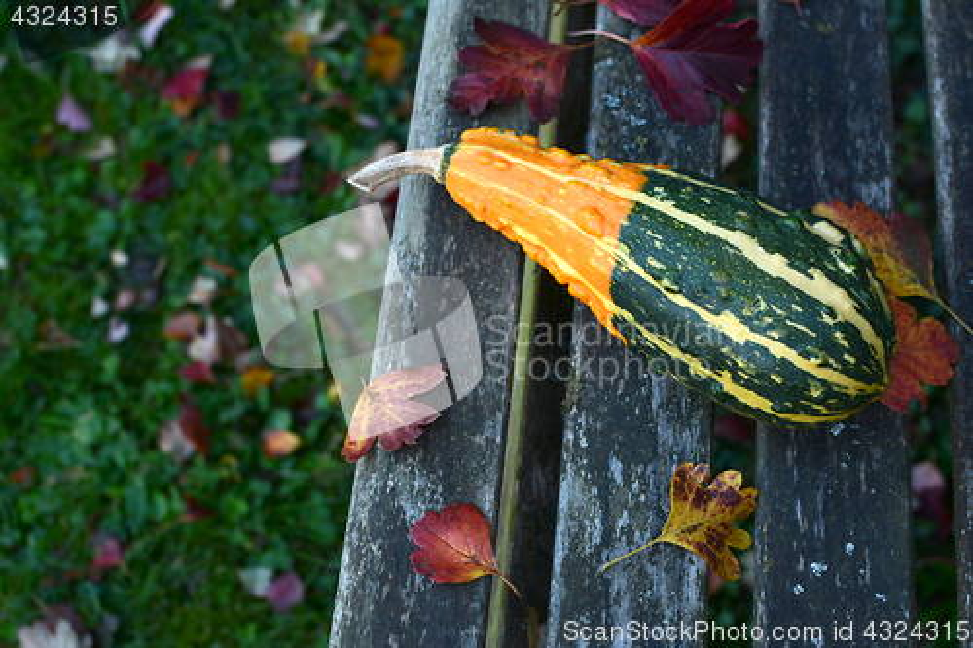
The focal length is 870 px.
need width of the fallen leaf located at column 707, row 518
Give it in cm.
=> About 3.2 centimeters, judging by the image.
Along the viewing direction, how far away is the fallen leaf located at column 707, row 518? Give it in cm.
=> 31.6 centimeters, roughly.
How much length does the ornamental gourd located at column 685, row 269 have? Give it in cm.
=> I'd guess 19.2 centimeters.
